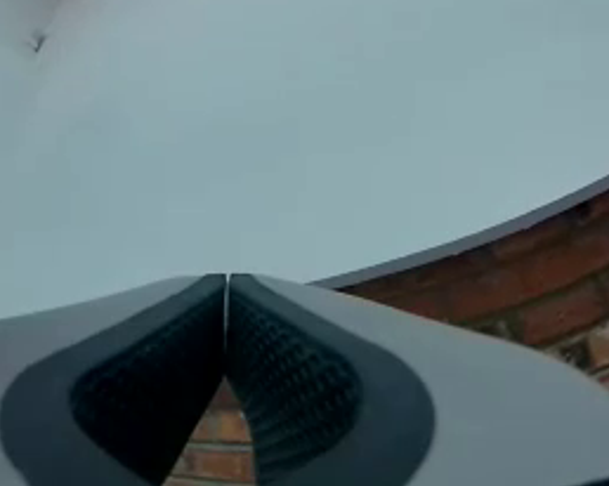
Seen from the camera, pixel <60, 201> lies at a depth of 612mm.
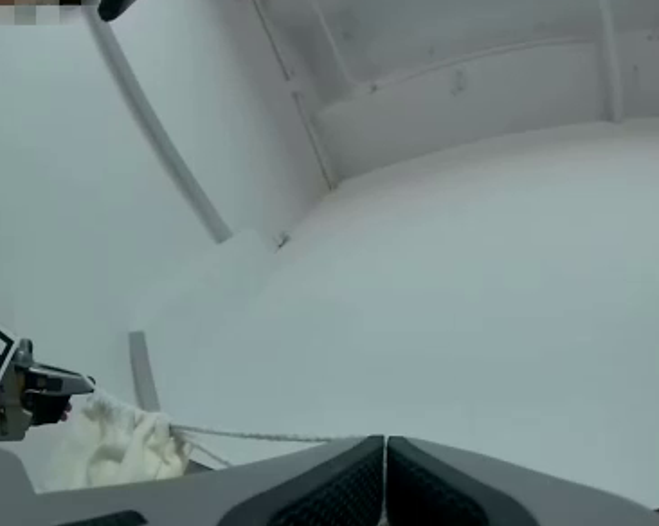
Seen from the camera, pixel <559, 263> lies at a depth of 454mm.
